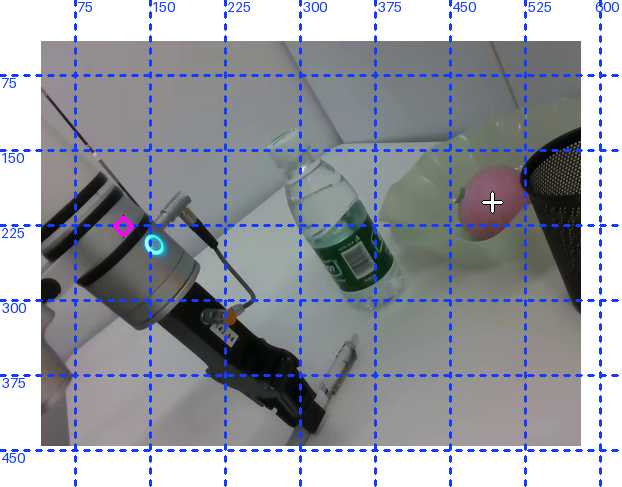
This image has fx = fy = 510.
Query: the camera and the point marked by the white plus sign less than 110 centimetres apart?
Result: Yes
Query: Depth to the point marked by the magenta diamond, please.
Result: 29.8 centimetres
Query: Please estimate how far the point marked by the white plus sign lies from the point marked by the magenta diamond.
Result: 28.9 centimetres
